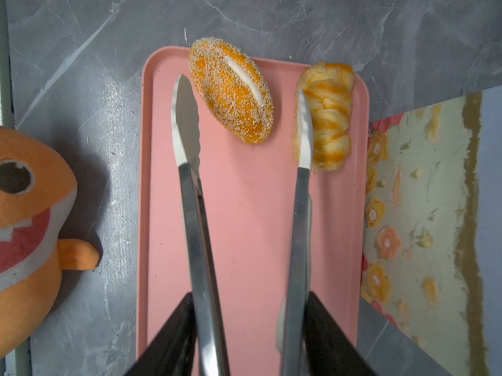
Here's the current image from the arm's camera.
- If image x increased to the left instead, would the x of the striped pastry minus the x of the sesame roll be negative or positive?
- Negative
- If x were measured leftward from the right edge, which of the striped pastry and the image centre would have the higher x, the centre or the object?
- The centre
